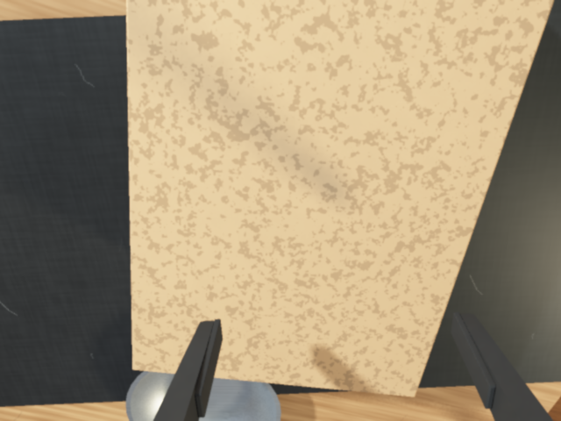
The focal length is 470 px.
(1) The spot at 297,354 from the box at 313,176, distance?
Solution: 9.2 centimetres.
(2) How much farther than the spot at 482,5 is the bowl at 221,403 from the camera?
Solution: 19.7 centimetres.
(3) Need the camera-distance difference: the spot at 297,354 minus the spot at 458,135.
Solution: 5.1 centimetres.
